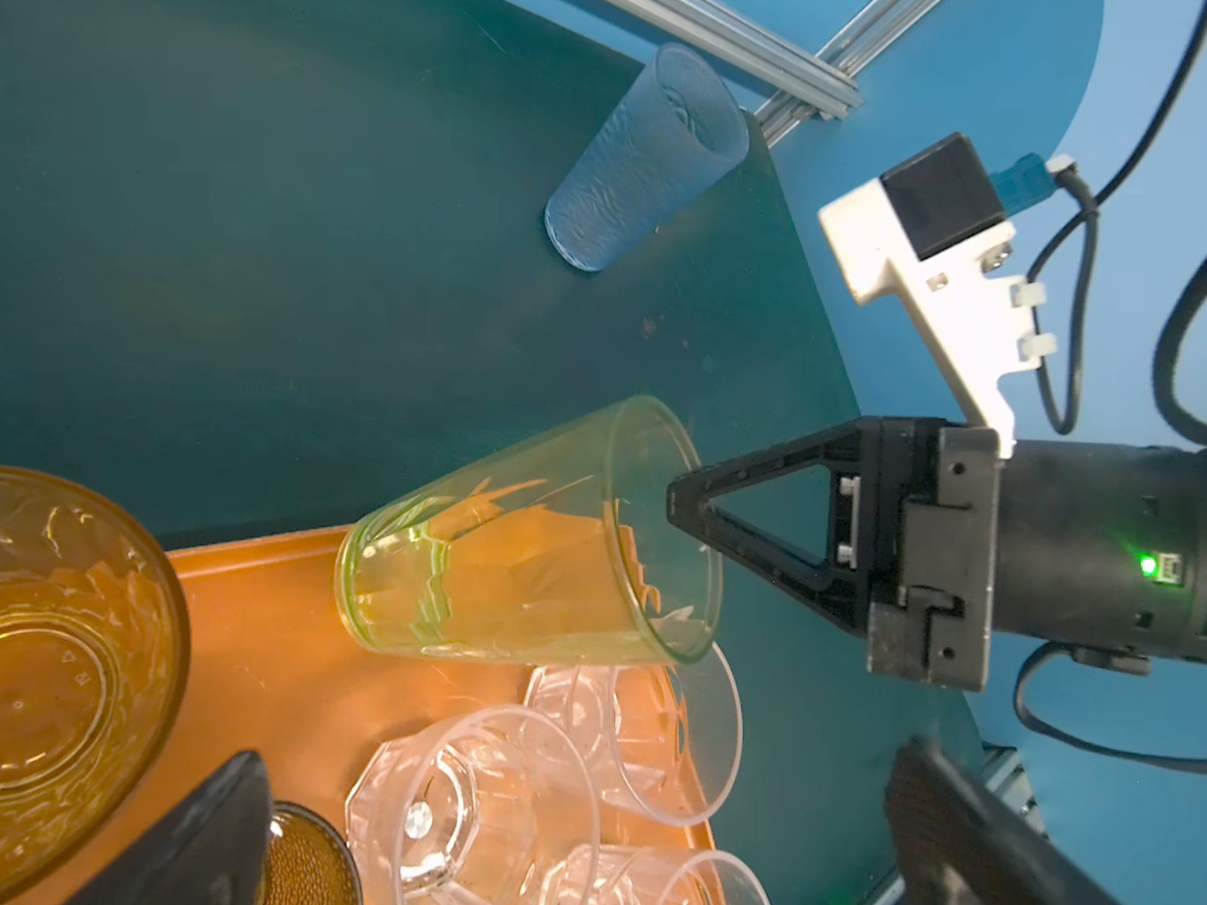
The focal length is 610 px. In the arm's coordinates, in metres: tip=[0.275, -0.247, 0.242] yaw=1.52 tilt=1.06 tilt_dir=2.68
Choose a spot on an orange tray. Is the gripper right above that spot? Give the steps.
Orange tray: pixel (294, 695)
Going straight down, the gripper lands at: (255, 761)
Gap right in the image ≈ 0.010 m
Gap up in the image ≈ 0.024 m
Image right, in the arm's axes = (cos(yaw), sin(yaw)) = (cos(1.52), sin(1.52)) = (0.051, 0.999)
Image up, in the arm's axes = (-sin(yaw), cos(yaw)) = (-0.999, 0.051)
Move = gap right × image right + gap up × image up = 0.010 × (0.051, 0.999) + 0.024 × (-0.999, 0.051) = (-0.023, 0.011) m
New position = tip + move = (0.275, -0.247) + (-0.023, 0.011) = (0.252, -0.236) m
Length of the move = √((-0.023)² + 0.011²) = 0.025 m
Lined up (within 0.02 m)? 0.025 ≥ 0.02, so no
